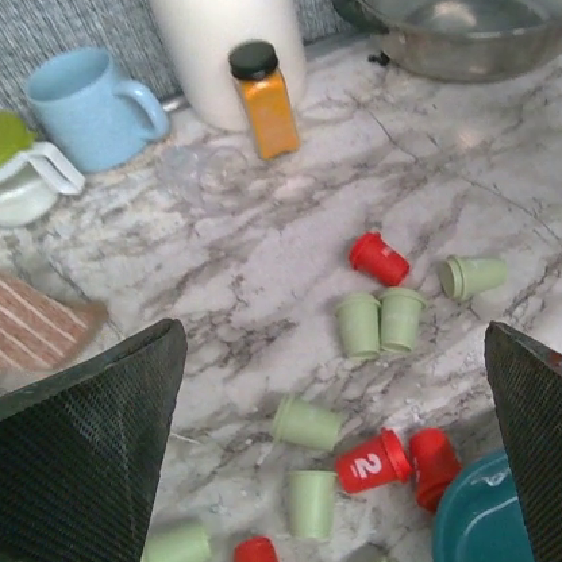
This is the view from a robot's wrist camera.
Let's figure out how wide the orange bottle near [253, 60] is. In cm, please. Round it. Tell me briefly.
4cm, roughly.
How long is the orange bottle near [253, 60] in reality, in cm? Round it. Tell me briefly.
Probably 11cm.
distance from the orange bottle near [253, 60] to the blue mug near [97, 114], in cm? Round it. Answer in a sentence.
It comes to 16cm.
